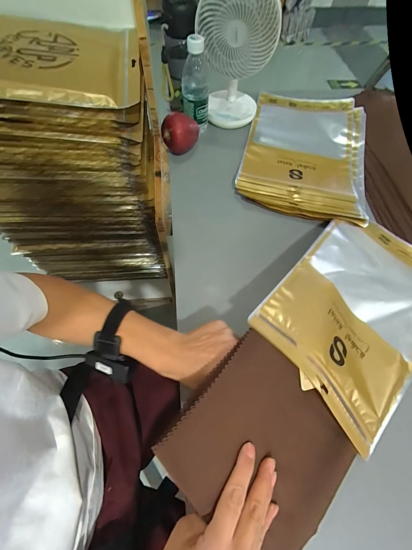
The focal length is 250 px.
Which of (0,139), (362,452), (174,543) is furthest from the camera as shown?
(0,139)

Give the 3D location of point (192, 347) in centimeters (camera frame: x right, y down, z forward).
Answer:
(-1.8, 9.4, 32.4)

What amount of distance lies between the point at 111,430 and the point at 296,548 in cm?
28.0

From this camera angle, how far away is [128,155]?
1.425 ft

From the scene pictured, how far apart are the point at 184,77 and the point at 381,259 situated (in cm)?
55.0

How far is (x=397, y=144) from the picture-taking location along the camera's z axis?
586mm

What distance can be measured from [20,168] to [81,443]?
461mm

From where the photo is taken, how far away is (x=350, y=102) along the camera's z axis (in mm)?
641

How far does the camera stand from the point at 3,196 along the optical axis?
1.597 ft

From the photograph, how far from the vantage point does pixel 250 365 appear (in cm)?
29.5

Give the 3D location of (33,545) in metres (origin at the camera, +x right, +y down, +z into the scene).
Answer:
(-0.182, 0.285, 0.263)

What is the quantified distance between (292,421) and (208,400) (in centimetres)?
11.8

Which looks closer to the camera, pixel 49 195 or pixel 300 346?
pixel 300 346

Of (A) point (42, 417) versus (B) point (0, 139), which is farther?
(B) point (0, 139)

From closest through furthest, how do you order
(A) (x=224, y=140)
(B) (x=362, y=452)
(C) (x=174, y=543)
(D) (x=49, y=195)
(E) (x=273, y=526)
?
(C) (x=174, y=543)
(E) (x=273, y=526)
(B) (x=362, y=452)
(D) (x=49, y=195)
(A) (x=224, y=140)

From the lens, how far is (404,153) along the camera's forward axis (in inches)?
22.68

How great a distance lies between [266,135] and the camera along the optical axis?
61.4cm

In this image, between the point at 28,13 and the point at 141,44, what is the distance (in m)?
0.189

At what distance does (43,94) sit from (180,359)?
1.330 feet

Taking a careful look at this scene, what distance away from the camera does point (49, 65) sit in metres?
0.384

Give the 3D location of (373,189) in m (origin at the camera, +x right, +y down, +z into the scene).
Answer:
(0.369, -0.187, 0.551)

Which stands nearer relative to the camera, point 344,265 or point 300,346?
point 300,346

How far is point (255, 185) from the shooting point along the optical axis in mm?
521
